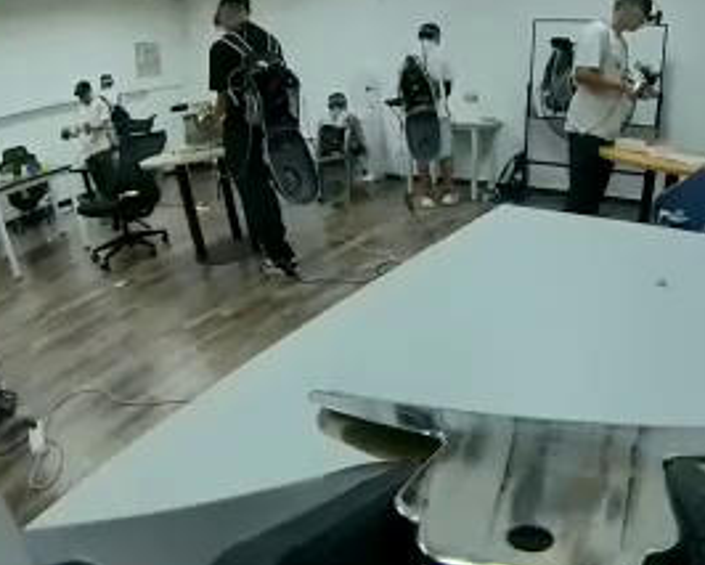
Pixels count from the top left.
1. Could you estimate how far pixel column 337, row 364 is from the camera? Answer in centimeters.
43
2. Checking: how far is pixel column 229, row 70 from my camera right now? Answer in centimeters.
224
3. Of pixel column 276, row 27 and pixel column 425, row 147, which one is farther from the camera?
pixel column 276, row 27
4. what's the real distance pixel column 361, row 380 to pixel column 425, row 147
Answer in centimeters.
317
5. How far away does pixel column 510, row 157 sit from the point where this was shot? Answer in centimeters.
380
